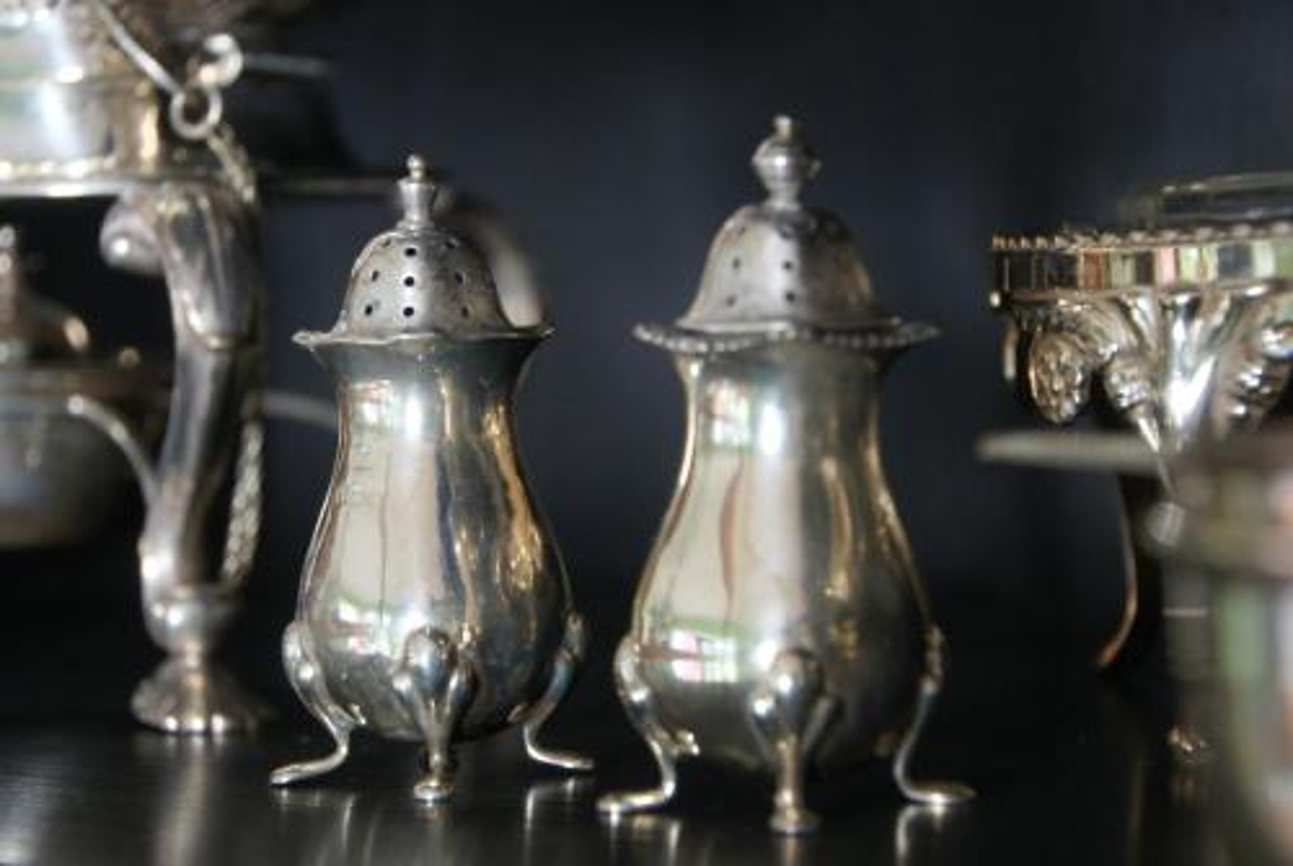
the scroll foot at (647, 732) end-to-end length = 22 mm
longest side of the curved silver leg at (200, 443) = 84 mm
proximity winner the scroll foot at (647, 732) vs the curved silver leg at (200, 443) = the scroll foot
